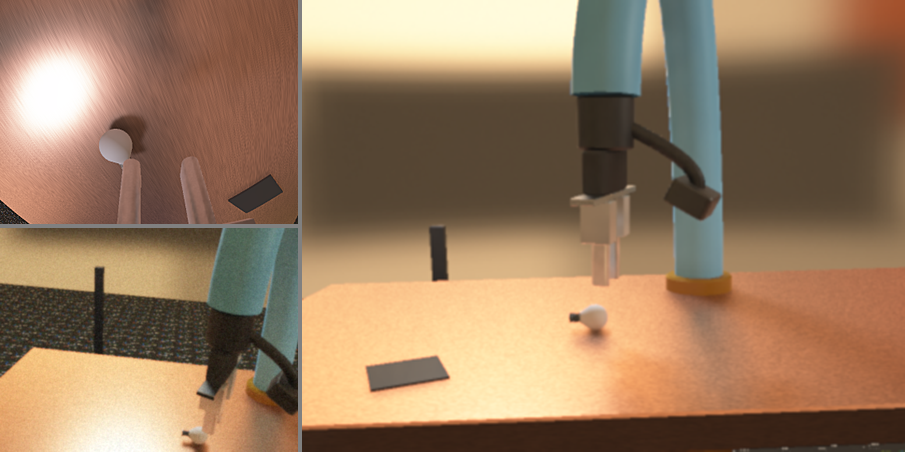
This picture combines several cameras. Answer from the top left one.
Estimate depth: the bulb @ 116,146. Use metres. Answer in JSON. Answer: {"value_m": 0.142}
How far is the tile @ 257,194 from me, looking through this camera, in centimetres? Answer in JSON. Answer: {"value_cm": 21.5}
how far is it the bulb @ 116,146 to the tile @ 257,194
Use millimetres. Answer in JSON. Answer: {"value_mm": 199}
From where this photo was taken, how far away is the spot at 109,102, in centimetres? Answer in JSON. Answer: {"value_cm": 15.0}
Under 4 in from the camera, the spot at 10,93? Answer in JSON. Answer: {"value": false}
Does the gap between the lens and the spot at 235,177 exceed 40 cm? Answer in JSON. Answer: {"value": false}
